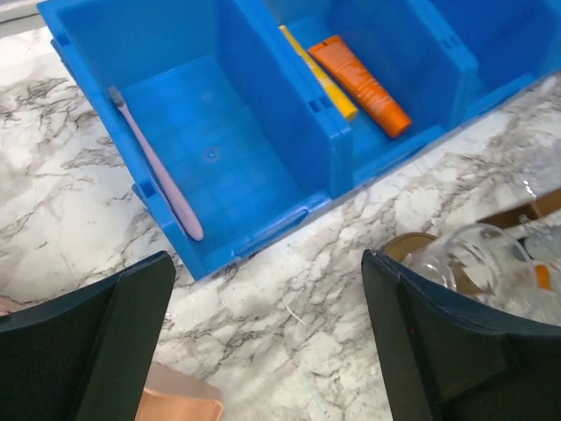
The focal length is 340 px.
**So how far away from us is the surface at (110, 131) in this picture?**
approximately 24.1 centimetres

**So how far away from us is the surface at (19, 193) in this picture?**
approximately 32.4 centimetres

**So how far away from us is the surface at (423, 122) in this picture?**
approximately 37.8 centimetres

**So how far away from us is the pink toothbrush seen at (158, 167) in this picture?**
approximately 34.3 centimetres

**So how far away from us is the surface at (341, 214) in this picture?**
approximately 37.4 centimetres

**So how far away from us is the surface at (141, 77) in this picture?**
approximately 36.3 centimetres

